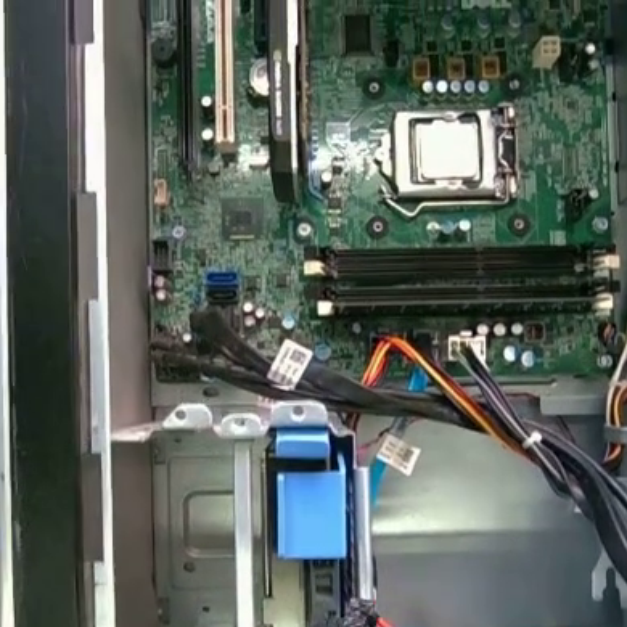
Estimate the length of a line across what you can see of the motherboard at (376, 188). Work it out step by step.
Real size ≈ 24.4 cm
Edge pixels: (153, 188), (610, 188)
Size in pixels = 610 - 153 = 457 px
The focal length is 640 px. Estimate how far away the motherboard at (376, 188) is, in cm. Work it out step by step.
Distance from the camera = focal length * real size / size in pixels = 640 * 24.4 / 457 = 34.2 cm
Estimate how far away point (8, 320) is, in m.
0.179
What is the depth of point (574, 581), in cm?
35.4
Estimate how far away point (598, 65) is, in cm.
33.8
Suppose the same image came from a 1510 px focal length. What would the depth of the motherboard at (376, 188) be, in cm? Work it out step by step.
Distance from the camera = focal length * real size / size in pixels = 1510 * 24.4 / 457 = 80.6 cm
